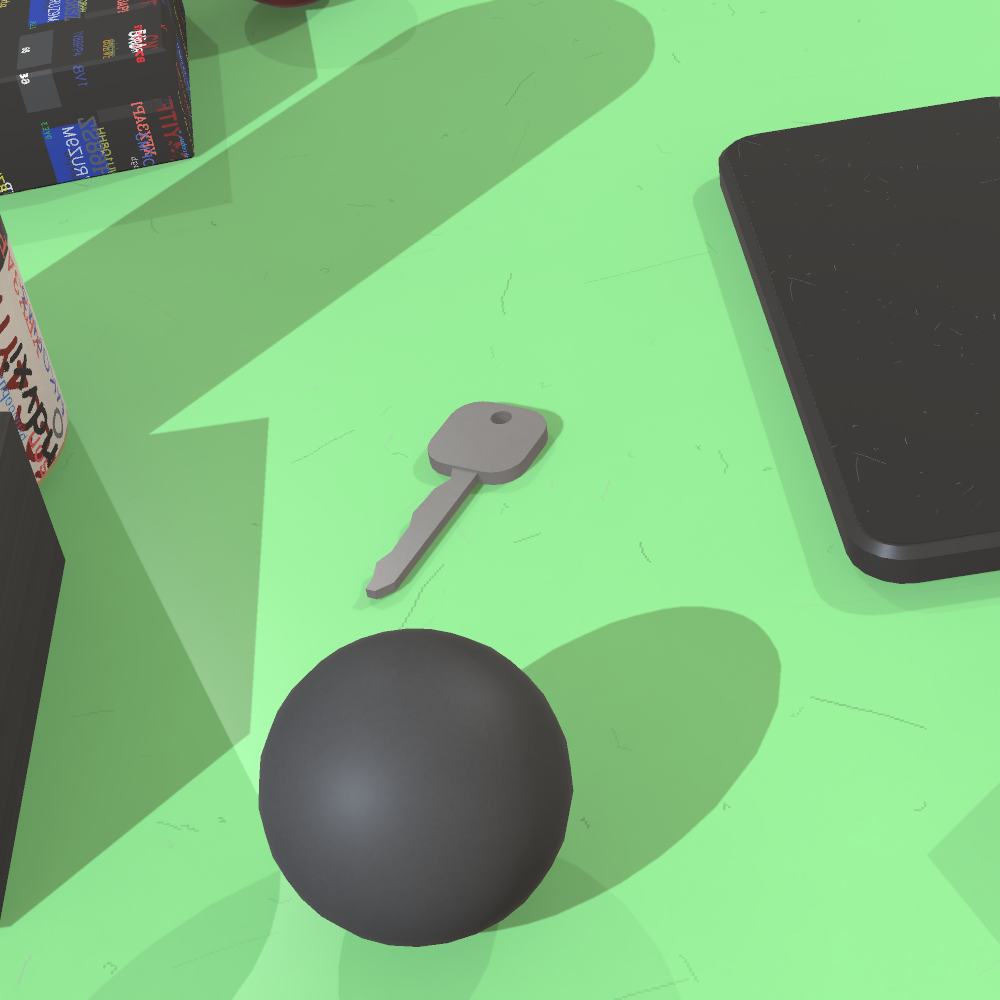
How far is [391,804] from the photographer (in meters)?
0.24

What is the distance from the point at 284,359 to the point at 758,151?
0.11 meters

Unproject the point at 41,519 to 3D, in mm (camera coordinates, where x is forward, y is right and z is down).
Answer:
(334, -79, 3)

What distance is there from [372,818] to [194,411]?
15.3cm

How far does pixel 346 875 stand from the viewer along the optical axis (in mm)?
247

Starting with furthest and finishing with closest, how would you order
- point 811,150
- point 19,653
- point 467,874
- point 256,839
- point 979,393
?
1. point 811,150
2. point 979,393
3. point 19,653
4. point 256,839
5. point 467,874

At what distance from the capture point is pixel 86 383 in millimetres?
391

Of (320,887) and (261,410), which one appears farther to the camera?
(261,410)

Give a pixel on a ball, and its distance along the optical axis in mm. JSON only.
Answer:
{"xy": [415, 787], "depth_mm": 243}

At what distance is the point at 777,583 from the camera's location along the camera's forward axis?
31.8cm

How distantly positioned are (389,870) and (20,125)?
262mm

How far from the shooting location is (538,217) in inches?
16.45

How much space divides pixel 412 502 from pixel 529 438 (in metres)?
0.03

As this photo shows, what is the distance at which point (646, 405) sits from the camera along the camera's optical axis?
360 millimetres

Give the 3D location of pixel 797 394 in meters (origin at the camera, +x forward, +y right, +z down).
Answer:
(0.347, 0.053, -0.019)

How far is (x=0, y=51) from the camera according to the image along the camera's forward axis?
1.485 feet

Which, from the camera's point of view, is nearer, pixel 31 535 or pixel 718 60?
pixel 31 535

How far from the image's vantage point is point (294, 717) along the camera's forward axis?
254mm
